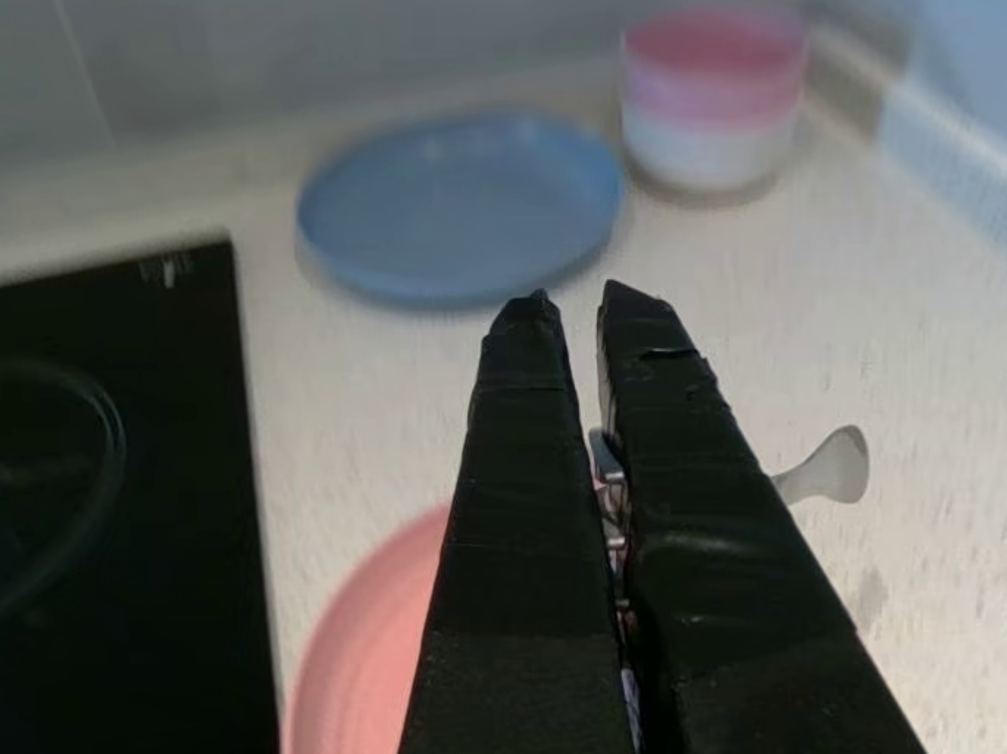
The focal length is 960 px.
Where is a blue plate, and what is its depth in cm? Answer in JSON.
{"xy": [450, 216], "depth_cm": 59.8}
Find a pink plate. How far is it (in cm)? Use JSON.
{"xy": [346, 709], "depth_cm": 32.8}
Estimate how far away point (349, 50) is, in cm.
65.3
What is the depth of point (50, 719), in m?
0.349
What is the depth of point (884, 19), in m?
0.640
